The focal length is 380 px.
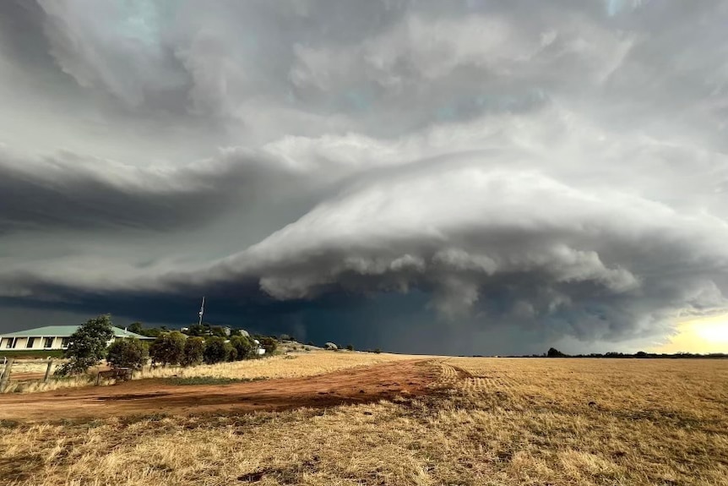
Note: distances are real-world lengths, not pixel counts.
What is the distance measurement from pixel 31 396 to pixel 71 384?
829 centimetres

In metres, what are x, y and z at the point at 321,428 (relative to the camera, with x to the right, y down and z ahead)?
(-2.25, 9.79, 19.83)

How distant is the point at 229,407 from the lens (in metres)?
25.6

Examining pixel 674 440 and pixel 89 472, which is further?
pixel 674 440

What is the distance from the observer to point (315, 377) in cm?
5219

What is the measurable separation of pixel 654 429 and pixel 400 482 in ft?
57.5

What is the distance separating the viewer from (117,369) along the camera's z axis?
4897 cm

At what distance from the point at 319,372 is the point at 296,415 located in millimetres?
39692

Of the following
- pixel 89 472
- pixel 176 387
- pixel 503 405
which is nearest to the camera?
pixel 89 472

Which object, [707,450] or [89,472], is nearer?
[89,472]

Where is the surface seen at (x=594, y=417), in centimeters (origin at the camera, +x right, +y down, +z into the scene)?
(1501, 1135, 2455)

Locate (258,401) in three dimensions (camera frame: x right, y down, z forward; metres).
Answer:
(-8.11, 12.09, 28.80)

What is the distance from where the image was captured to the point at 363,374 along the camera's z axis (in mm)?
55125

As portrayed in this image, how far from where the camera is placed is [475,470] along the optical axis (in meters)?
14.0

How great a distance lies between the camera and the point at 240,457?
1442 centimetres

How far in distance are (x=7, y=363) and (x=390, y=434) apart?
37.4 meters

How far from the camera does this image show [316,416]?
23109 mm

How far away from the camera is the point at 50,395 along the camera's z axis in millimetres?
31766

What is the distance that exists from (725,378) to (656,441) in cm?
5646

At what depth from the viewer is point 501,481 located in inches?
508

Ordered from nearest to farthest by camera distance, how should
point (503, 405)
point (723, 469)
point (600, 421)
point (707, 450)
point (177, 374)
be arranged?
point (723, 469) < point (707, 450) < point (600, 421) < point (503, 405) < point (177, 374)

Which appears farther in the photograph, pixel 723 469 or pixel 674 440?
pixel 674 440

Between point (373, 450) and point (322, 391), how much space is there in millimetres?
19435
